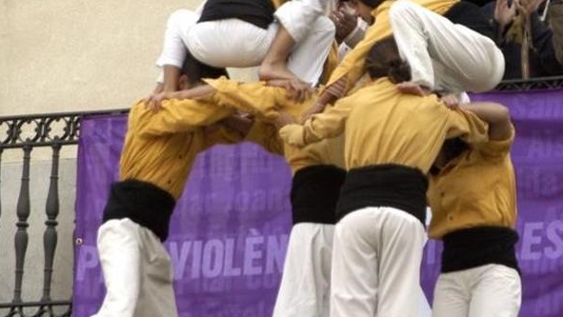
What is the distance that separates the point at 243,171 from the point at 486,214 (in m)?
2.86

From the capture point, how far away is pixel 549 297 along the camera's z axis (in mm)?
15068

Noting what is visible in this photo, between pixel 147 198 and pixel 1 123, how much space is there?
2674mm

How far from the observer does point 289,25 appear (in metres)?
13.8

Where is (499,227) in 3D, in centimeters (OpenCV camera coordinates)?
(78, 25, 1315)

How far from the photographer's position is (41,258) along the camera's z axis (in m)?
16.3

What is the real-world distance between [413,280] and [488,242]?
0.40 m

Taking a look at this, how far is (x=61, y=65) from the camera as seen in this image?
16.7 meters

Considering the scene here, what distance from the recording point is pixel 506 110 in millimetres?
13181

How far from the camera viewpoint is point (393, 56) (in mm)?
13057

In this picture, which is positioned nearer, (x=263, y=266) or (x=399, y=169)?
(x=399, y=169)

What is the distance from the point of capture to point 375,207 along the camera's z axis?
12.8m

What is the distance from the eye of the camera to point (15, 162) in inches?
653

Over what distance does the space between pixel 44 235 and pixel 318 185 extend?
112 inches

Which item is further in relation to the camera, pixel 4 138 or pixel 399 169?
pixel 4 138

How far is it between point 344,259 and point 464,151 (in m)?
0.71

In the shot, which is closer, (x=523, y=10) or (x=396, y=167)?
(x=396, y=167)

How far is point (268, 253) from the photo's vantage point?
15653mm

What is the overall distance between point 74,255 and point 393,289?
135 inches

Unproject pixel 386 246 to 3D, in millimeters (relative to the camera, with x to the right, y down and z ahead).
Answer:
(363, 304, 12766)

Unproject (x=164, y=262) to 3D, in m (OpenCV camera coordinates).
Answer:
(-0.45, 0.40, 14.01)
